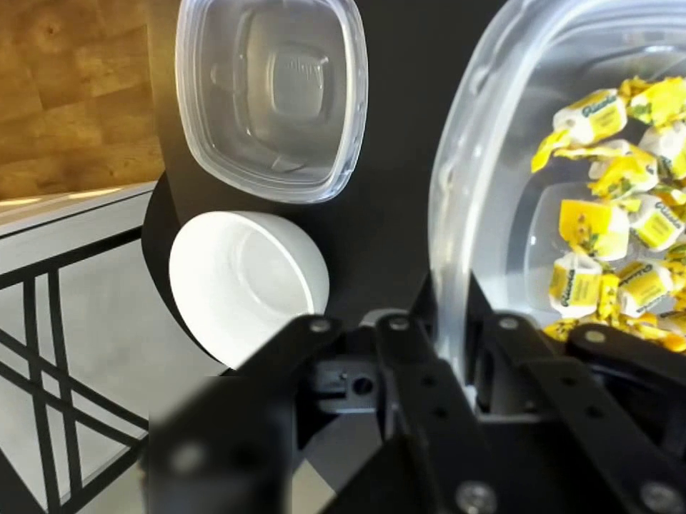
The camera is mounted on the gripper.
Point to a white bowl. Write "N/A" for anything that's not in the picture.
(247, 279)

